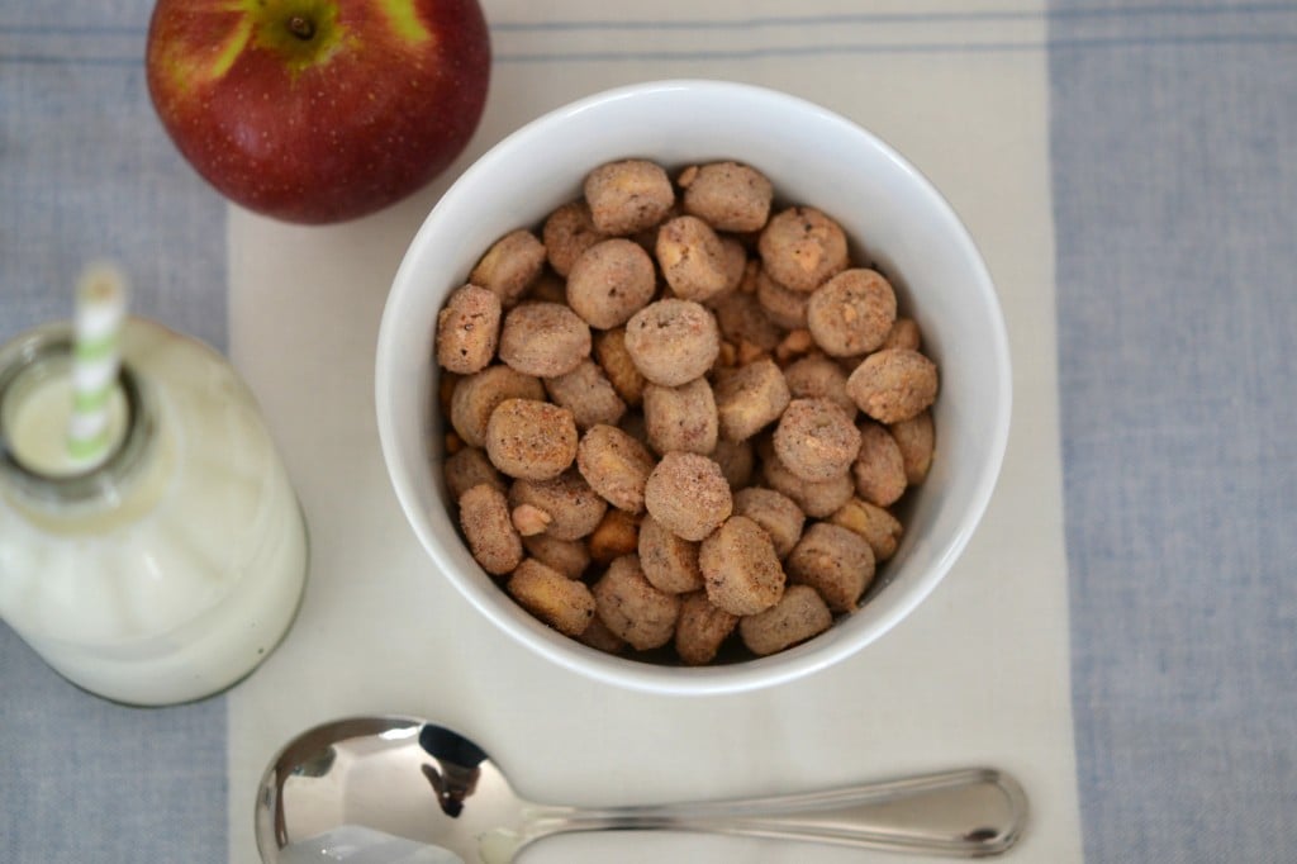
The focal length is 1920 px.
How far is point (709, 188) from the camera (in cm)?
41.2
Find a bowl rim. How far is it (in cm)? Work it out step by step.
Pixel: (644, 669)
Endpoints: (473, 166), (866, 644)
Span in pixels = √((866 - 473)² + (644 - 166)²) = 619 px
Actual span ≈ 12.3 cm
Distance from the camera = focal length × actual span / span in pixels = 1920 × 12.3 / 619 = 38.2 cm
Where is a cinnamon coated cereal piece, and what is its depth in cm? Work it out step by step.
Pixel: (741, 568)
Endpoints: (725, 521), (755, 612)
Span in pixels = √((755 - 725)² + (612 - 521)²) = 96 px
Actual span ≈ 2.0 cm
Distance from the camera = focal length × actual span / span in pixels = 1920 × 2.0 / 96 = 40.0 cm
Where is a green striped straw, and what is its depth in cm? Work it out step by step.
Pixel: (96, 360)
Endpoints: (86, 461), (104, 264)
Span in pixels = √((104 - 86)² + (461 - 264)²) = 198 px
Actual span ≈ 3.1 cm
Distance from the camera = focal length × actual span / span in pixels = 1920 × 3.1 / 198 = 30.1 cm
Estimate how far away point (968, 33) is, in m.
0.46
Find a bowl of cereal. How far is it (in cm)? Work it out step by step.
Pixel: (693, 387)
Endpoints: (381, 356), (1005, 418)
Span in pixels = √((1005 - 381)² + (418 - 356)²) = 627 px
Actual span ≈ 13.2 cm
Distance from the camera = focal length × actual span / span in pixels = 1920 × 13.2 / 627 = 40.4 cm
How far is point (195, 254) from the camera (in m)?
0.44
